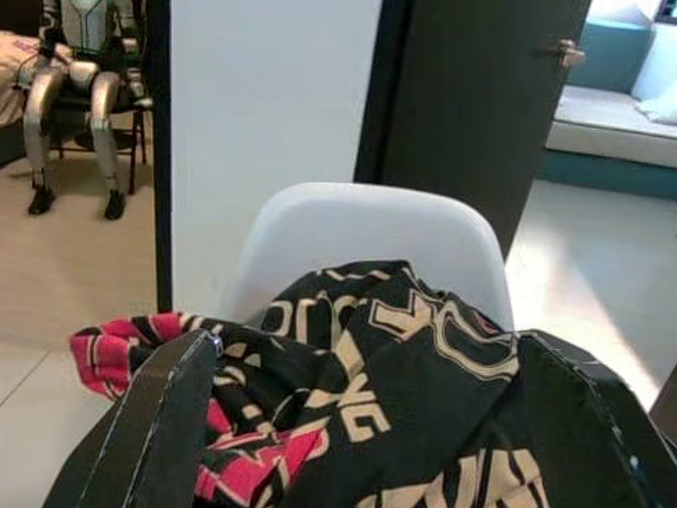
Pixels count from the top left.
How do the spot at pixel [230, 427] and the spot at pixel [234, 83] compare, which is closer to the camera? the spot at pixel [230, 427]
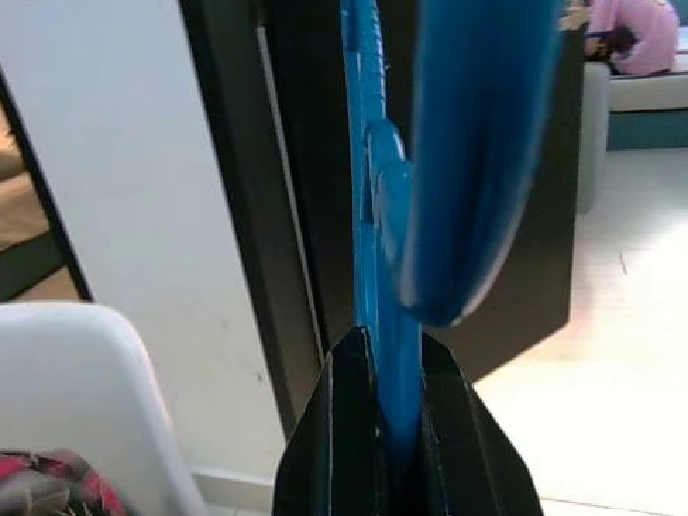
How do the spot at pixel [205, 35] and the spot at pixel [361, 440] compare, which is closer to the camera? the spot at pixel [361, 440]
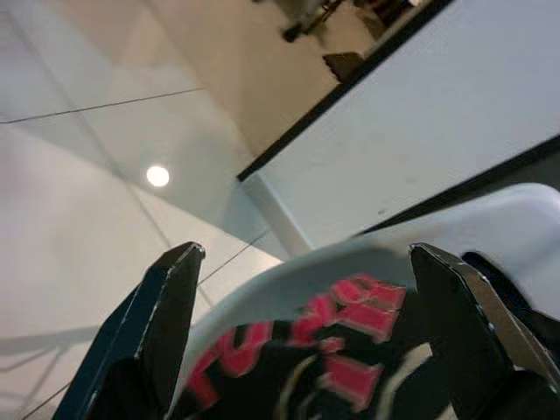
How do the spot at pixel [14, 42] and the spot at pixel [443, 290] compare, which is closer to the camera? the spot at pixel [443, 290]
